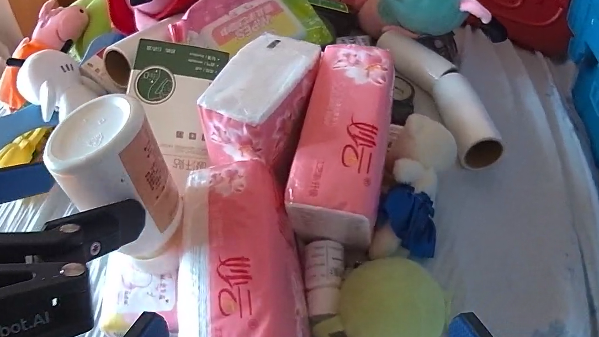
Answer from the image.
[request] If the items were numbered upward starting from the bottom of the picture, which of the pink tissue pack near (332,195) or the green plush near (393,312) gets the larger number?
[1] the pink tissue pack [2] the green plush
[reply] 1
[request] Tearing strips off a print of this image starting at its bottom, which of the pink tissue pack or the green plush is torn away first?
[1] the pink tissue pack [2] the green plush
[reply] 2
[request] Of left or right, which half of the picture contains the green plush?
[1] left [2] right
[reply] 2
